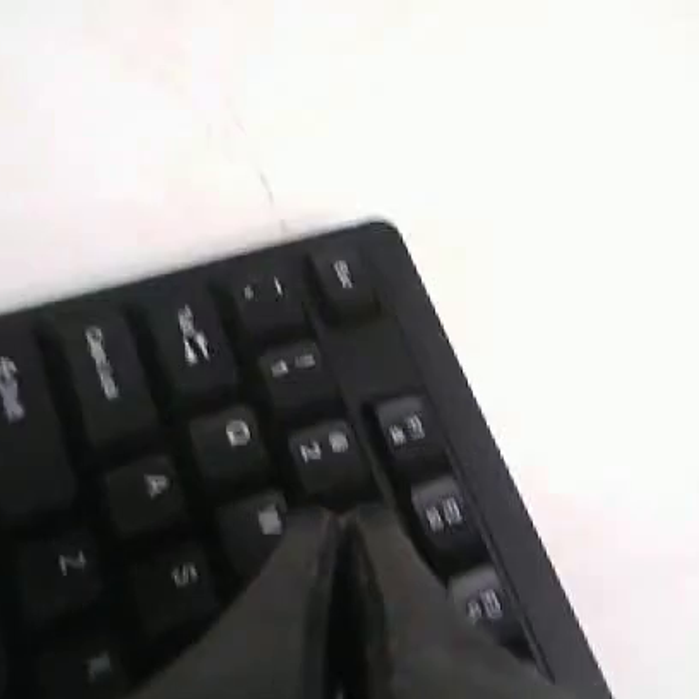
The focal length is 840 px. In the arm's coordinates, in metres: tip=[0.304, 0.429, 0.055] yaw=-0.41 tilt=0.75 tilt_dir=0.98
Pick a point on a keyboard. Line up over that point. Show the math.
Keyboard: pixel (33, 495)
Spot straight below the gripper: (274, 645)
Gap right in the image ≈ -0.051 m
Gap up in the image ≈ 0.025 m
Image right, in the arm's axes = (cos(yaw), sin(yaw)) = (cos(-0.41), sin(-0.41)) = (0.917, -0.399)
Image up, in the arm's axes = (-sin(yaw), cos(yaw)) = (0.399, 0.917)
Move = gap right * image right + gap up * image up = -0.051 * (0.917, -0.399) + 0.025 * (0.399, 0.917) = (-0.037, 0.043) m
Goal = tip + move = (0.304, 0.429) + (-0.037, 0.043) = (0.267, 0.472) m
Length of the move = sqrt((-0.037)^2 + 0.043^2) = 0.057 m
Lined up before moving (within 0.02 m)? 0.057 >= 0.02, so no
